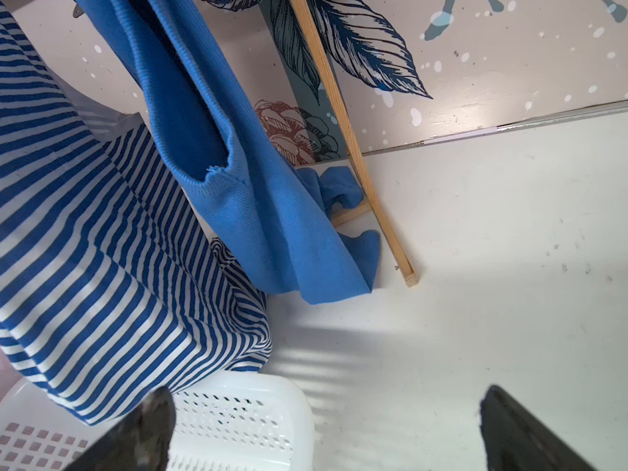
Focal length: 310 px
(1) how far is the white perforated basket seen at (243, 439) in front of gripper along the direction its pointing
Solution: Roughly 107 millimeters.
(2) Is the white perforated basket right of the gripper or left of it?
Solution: Left.
